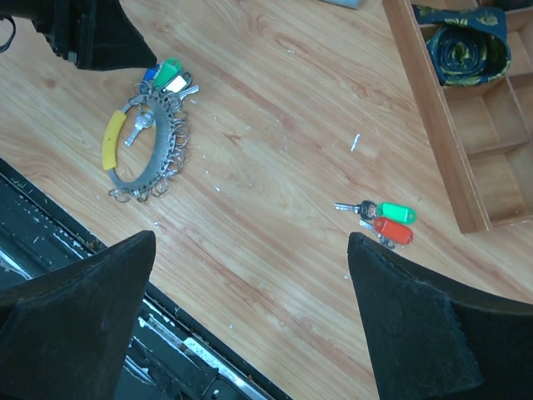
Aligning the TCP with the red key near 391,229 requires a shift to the right.
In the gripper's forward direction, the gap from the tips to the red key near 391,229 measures 14 cm.
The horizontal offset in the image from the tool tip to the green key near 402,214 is 18 cm right.
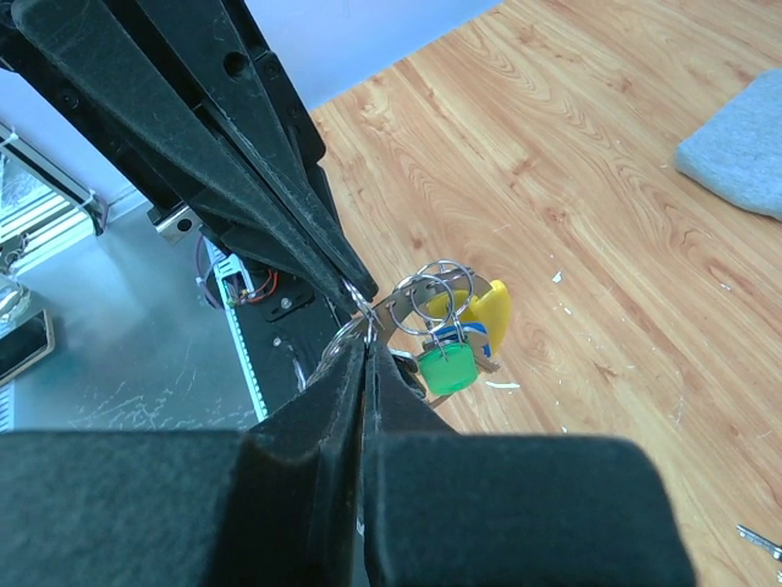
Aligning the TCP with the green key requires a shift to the right.
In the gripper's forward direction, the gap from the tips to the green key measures 1 cm.
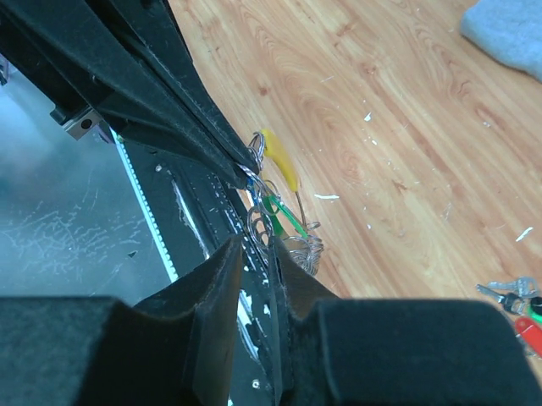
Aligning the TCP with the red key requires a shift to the right.
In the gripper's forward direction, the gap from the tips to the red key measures 5 cm.
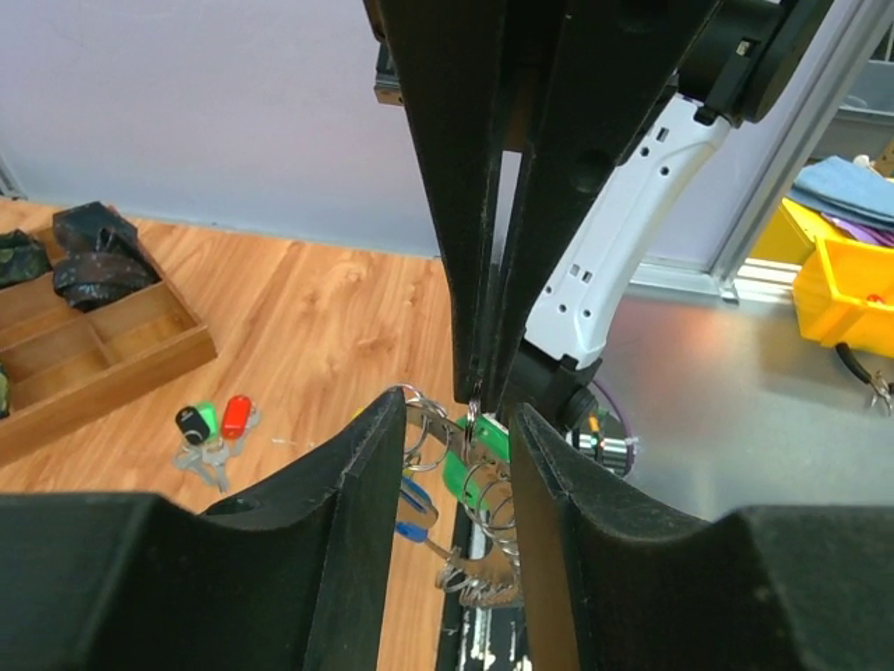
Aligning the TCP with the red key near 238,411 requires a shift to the left.
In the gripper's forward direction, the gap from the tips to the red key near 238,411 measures 20 cm.
